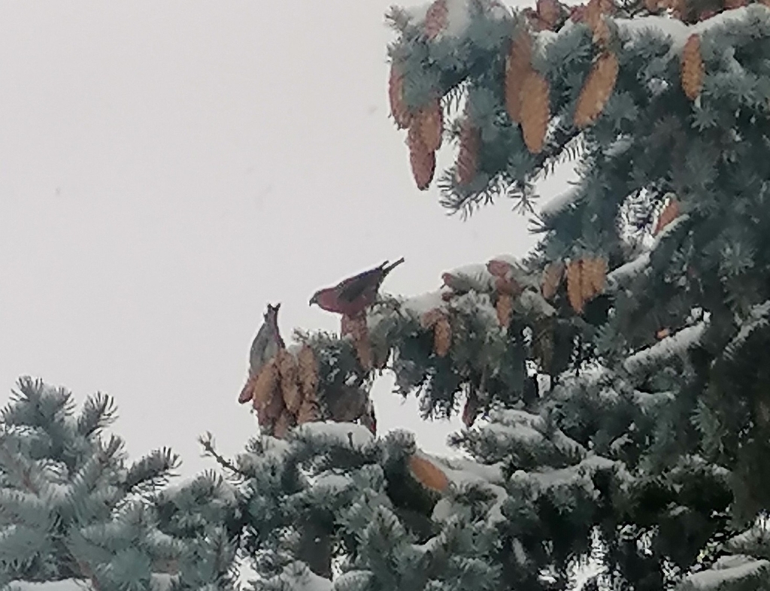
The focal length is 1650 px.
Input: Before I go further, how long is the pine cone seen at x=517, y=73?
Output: 0.09 meters
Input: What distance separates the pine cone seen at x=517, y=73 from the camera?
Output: 1.64 meters
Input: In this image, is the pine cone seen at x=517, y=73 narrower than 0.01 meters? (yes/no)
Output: no
